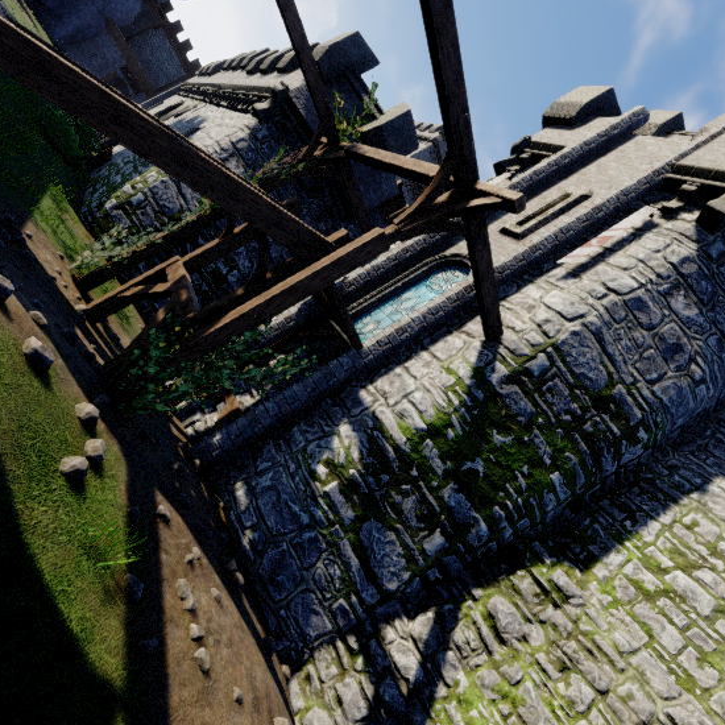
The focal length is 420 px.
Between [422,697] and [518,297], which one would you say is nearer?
[422,697]

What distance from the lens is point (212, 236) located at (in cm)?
1463

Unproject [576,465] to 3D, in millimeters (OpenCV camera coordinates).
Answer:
(4386, 2114, 8838)

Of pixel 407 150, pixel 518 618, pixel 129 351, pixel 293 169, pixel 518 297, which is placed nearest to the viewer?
pixel 129 351

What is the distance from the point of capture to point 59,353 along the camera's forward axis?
17.1 feet

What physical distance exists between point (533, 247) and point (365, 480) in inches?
270

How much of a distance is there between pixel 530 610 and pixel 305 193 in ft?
46.0

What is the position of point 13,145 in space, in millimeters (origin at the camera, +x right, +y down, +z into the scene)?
(-10181, -6338, 11889)

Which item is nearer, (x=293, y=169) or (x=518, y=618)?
(x=518, y=618)

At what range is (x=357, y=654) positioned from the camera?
7920mm

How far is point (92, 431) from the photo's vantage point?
5133 mm

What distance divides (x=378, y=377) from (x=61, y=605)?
707 centimetres

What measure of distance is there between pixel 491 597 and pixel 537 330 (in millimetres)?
5501

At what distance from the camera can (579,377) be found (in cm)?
904

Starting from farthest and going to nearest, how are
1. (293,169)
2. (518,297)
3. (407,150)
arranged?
1. (407,150)
2. (293,169)
3. (518,297)

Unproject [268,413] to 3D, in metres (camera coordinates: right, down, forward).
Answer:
(-2.11, 1.12, 9.36)

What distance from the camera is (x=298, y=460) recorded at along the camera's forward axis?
8809 mm

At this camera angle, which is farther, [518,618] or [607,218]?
[607,218]

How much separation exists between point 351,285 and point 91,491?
869 centimetres

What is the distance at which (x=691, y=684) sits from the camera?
7.27 m

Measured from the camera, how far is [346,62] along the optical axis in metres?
14.8

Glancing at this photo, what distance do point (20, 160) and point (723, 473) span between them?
19482 mm

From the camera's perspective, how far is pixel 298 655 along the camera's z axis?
7932 millimetres
